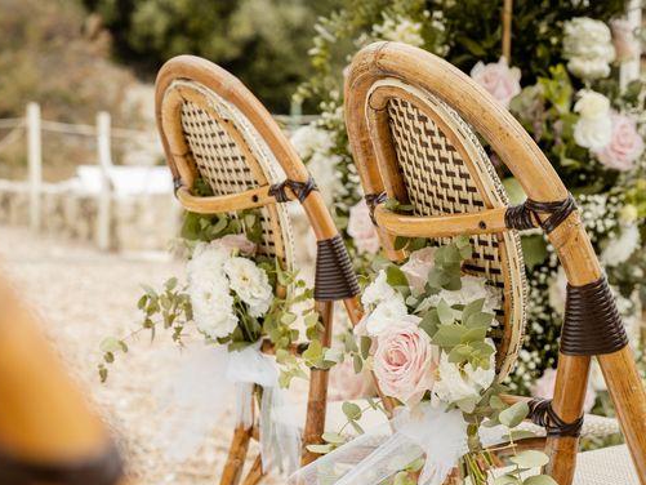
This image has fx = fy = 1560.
Q: Tell me the distance between the white tulle ribbon at <381, 462> and the woven cane chair back at <450, 188>.
Options: 0.5 meters | 0.3 meters | 0.8 meters | 1.2 meters
A: 0.3 meters
Q: Tell me the distance from the viewpoint to the flower arrangement at <436, 392>.
Options: 1.8 meters | 1.2 meters
A: 1.8 meters
Q: Guess how far the woven cane chair back at <450, 188> is from the lens.
Options: 0.9 meters | 3.8 meters | 0.4 meters | 1.8 meters
A: 1.8 meters
